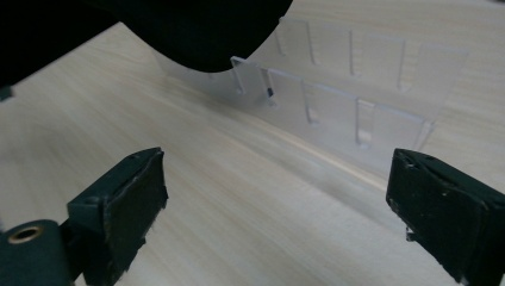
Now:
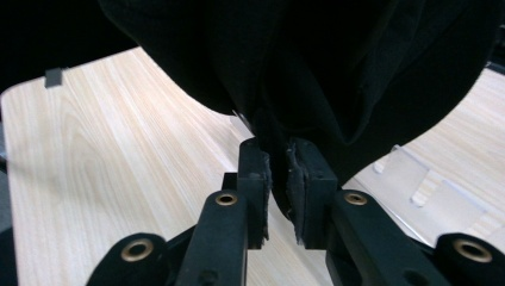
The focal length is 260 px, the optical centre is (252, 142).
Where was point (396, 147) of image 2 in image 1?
[281, 19]
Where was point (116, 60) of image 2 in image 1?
[59, 63]
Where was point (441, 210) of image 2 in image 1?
[331, 55]
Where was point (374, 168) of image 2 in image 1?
[280, 52]
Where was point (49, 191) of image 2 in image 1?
[18, 170]
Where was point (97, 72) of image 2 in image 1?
[43, 77]
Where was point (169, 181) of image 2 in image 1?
[120, 129]
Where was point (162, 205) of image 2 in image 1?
[117, 147]
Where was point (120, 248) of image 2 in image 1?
on the gripper
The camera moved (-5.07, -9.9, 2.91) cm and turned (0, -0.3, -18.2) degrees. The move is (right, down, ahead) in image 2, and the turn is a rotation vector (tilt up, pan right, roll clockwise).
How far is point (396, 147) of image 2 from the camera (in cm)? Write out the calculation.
In image 1: (281, 19)
Lens distortion: small
With the camera's turn undone = (281, 19) rotated by (0, 0.3, 18.2) degrees = (319, 34)
Shift in y = 34 − 147 = -113 px
Pixels from centre = 34 − 142 = -108 px
Depth = (focal length × move down − pixels from centre × move ahead) ÷ shift = (260 × (-9.9) − (-108) × 2.91) ÷ (-113) = (-2574 − (-314.28)) ÷ (-113) = -2259.72 ÷ (-113) = 20.0 cm
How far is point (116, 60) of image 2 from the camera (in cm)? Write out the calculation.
In image 1: (59, 63)
Lens distortion: small
With the camera's turn undone = (59, 63) rotated by (0, 0.3, 18.2) degrees = (95, 7)
Shift in y = 7 − 60 = -53 px
Pixels from centre = 7 − 142 = -135 px
Depth = (focal length × move down − pixels from centre × move ahead) ÷ shift = (260 × (-9.9) − (-135) × 2.91) ÷ (-53) = (-2574 − (-392.85)) ÷ (-53) = -2181.15 ÷ (-53) = 41.2 cm
